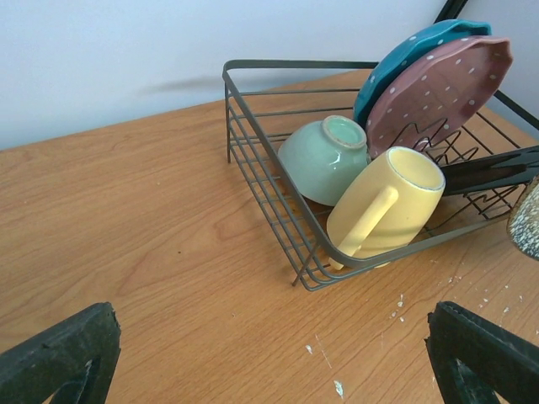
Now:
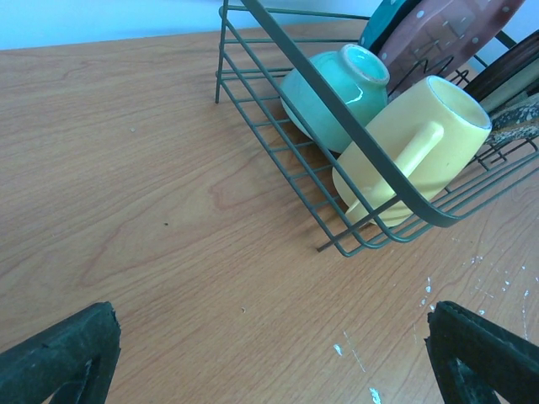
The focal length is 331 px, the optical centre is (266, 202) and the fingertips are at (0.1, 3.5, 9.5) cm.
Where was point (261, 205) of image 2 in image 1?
[254, 236]
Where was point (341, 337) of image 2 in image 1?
[313, 340]
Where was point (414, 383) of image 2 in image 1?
[376, 380]
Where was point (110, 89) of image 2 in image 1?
[144, 154]
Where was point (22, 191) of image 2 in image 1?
[83, 231]
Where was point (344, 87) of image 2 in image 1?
[324, 152]
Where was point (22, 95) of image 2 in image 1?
[85, 164]
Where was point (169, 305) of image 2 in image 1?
[178, 310]
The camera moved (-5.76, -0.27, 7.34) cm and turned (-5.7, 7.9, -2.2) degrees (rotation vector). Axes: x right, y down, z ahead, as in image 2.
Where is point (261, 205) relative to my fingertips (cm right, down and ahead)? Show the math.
In image 1: (254, 236)
Lens distortion: small
Corrected for the turn = (254, 236) rotated by (5.7, -7.9, 2.2) degrees = (207, 202)
Shift in x = 207 − 261 = -54 px
Pixels from centre = 207 − 266 = -59 px
Depth = (focal length × move right − pixels from centre × move ahead) / shift = (331 × (-5.76) − (-59) × 7.34) / (-54) = (-1906.56 − (-433.06)) / (-54) = -1473.5 / (-54) = 27.3 cm
Right of the camera = (x − centre x) × depth / focal length = (261 − 266) × 27.3 / 331 = -0.4 cm
Down from the camera = (y − centre y) × depth / focal length = (205 − 202) × 27.3 / 331 = 0.2 cm
From the fingertips = (right, down, depth) − fingertips = (-0.4, 0.2, 27.3) − (0.1, 3.5, 9.5) = (-0.5, -3.3, 17.8) cm
If I closed now, would that point be between the fingertips? no
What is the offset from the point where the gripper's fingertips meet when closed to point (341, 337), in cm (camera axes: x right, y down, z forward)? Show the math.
In image 1: (313, 340)
Lens distortion: small
Corrected for the turn = (313, 340) rotated by (5.7, -7.9, 2.2) degrees = (262, 302)
Shift in x = 262 − 341 = -79 px
Pixels from centre = 262 − 266 = -4 px
Depth = (focal length × move right − pixels from centre × move ahead) / shift = (331 × (-5.76) − (-4) × 7.34) / (-79) = (-1906.56 − (-29.36)) / (-79) = -1877.2 / (-79) = 23.8 cm
Right of the camera = (x − centre x) × depth / focal length = (341 − 266) × 23.8 / 331 = 5.4 cm
Down from the camera = (y − centre y) × depth / focal length = (337 − 202) × 23.8 / 331 = 9.7 cm
From the fingertips = (right, down, depth) − fingertips = (5.4, 9.7, 23.8) − (0.1, 3.5, 9.5) = (5.3, 6.2, 14.3) cm
If I closed now, would that point be between the fingertips? no
